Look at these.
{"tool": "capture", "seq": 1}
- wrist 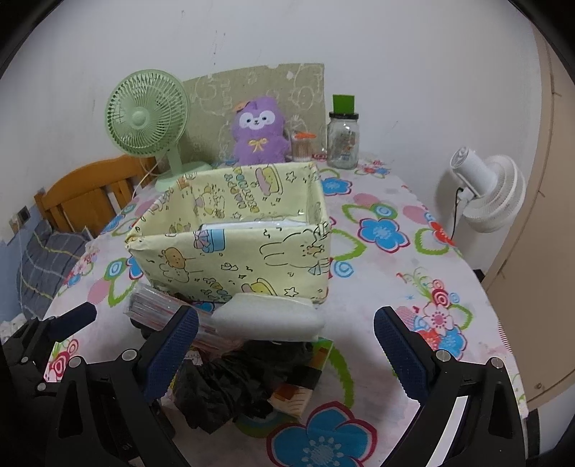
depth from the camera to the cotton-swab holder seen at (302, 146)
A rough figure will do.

around 0.53m

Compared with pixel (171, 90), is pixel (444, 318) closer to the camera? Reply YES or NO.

YES

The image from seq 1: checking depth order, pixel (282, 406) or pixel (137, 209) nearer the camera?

pixel (282, 406)

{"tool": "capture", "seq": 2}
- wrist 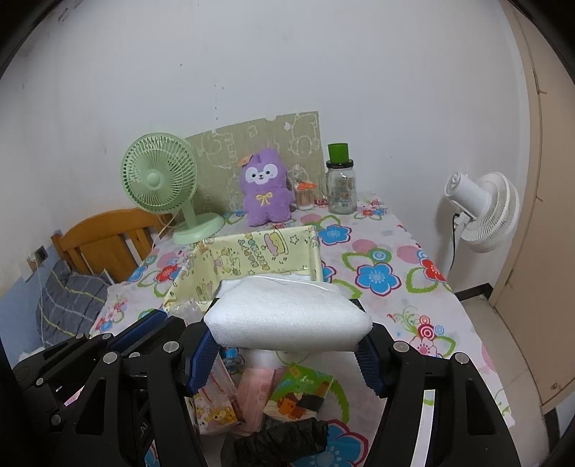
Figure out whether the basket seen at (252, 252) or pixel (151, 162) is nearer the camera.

the basket seen at (252, 252)

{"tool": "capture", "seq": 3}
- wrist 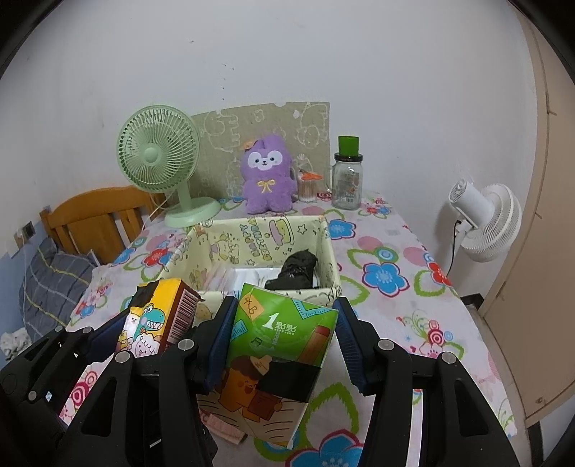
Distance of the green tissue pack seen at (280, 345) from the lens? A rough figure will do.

around 0.09m

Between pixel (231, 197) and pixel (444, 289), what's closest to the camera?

pixel (444, 289)

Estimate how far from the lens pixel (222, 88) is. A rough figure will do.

around 0.50m

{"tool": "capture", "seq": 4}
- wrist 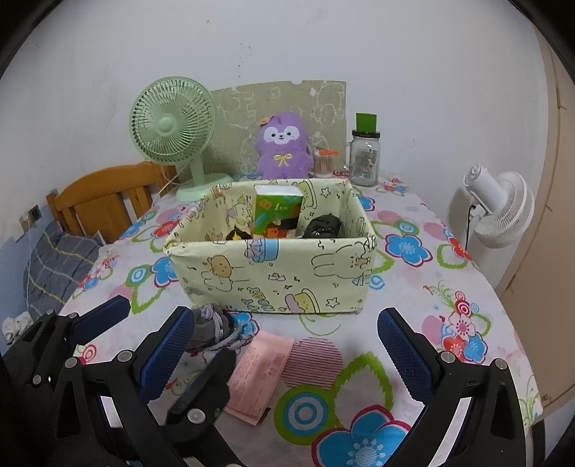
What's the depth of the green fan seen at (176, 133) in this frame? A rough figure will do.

around 0.39m

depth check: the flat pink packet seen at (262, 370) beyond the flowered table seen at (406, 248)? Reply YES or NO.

NO

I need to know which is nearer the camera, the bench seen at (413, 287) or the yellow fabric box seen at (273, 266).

the yellow fabric box

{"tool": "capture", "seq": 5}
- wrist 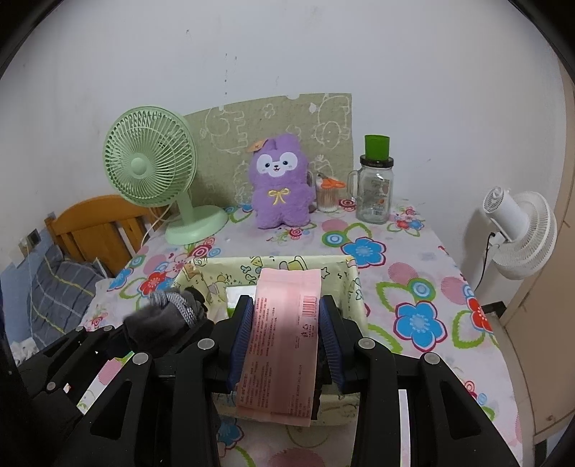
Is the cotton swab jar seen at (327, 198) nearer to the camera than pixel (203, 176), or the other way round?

the cotton swab jar seen at (327, 198)

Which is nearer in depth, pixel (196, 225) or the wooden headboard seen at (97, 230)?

pixel (196, 225)

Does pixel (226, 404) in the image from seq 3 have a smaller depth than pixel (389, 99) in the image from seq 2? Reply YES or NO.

YES

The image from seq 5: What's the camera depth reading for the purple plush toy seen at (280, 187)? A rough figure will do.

around 0.45m

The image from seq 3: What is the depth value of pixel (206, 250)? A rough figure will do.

around 0.33m

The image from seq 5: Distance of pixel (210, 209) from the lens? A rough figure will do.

around 0.56m

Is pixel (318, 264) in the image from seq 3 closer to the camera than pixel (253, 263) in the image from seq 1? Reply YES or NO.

NO

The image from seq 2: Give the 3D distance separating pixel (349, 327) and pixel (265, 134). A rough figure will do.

around 0.64m

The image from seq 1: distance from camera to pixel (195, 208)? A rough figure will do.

around 0.31m

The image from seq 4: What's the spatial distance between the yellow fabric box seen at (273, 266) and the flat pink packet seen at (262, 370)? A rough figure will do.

around 0.10m

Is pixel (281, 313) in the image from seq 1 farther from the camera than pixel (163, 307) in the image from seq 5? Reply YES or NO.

YES

